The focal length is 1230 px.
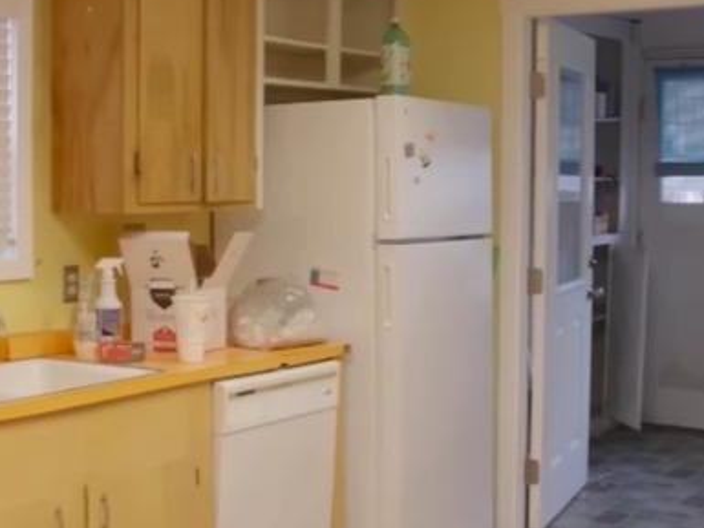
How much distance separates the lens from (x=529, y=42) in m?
4.56

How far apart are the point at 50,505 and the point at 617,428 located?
4202 mm

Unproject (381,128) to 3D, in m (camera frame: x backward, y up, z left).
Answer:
(-3.91, 0.43, -0.09)

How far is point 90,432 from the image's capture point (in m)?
3.11

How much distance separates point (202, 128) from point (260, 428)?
93 centimetres

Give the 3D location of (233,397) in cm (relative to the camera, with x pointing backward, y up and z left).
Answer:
(-353, -38, 34)

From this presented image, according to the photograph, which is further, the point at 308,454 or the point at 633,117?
the point at 633,117

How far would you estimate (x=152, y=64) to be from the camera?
3.57 meters

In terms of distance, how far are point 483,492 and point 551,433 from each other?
0.46m

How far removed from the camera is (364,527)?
160 inches

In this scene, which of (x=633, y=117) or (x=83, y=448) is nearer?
(x=83, y=448)

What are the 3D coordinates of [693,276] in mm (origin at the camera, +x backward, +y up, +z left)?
(-6484, -66, -1795)

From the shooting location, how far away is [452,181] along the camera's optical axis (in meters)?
4.19

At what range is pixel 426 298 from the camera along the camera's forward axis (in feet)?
13.4

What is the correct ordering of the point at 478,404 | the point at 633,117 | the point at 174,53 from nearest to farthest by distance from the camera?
1. the point at 174,53
2. the point at 478,404
3. the point at 633,117

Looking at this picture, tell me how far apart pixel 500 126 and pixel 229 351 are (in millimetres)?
1449

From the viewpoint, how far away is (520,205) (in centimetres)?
458

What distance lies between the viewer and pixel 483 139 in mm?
4385

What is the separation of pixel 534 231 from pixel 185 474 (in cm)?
182

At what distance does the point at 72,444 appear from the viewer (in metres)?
3.06

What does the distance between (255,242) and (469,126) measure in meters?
0.84

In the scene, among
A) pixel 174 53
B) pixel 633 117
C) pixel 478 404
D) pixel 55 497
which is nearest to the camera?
pixel 55 497

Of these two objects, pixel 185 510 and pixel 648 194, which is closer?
pixel 185 510
